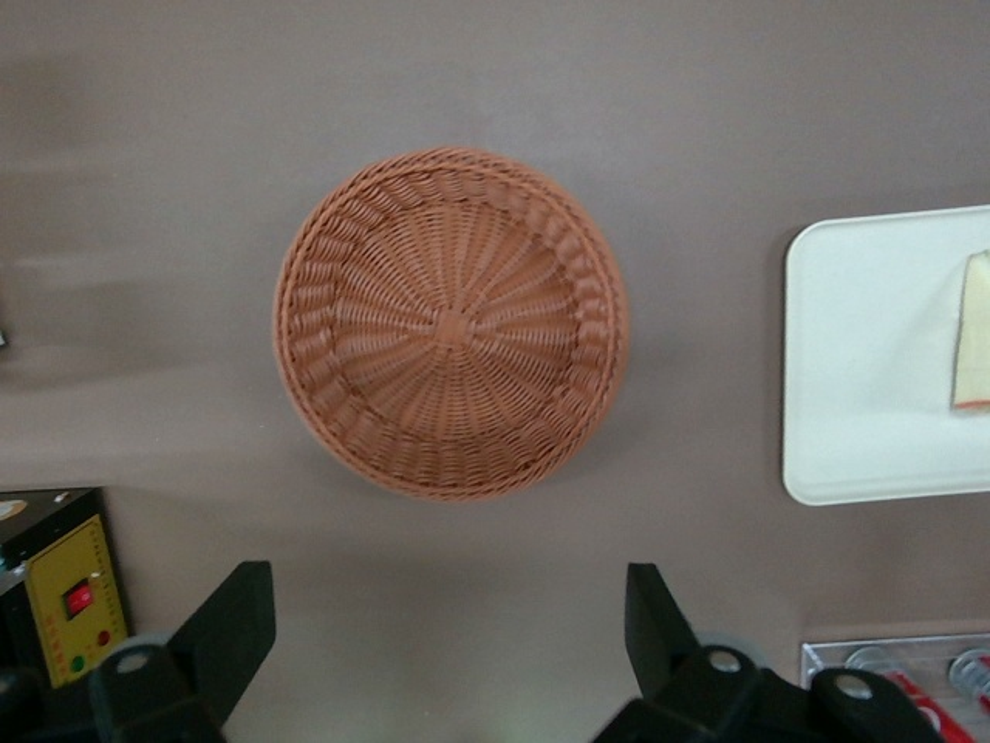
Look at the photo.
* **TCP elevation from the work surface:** 396 millimetres
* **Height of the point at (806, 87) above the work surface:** 0 millimetres
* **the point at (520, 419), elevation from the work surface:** 15 millimetres
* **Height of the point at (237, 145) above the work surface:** 0 millimetres
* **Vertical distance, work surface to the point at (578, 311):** 19 millimetres
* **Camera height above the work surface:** 544 millimetres
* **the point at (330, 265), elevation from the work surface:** 26 millimetres
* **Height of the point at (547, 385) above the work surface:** 15 millimetres
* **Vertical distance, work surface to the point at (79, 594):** 63 millimetres
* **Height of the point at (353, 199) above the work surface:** 48 millimetres
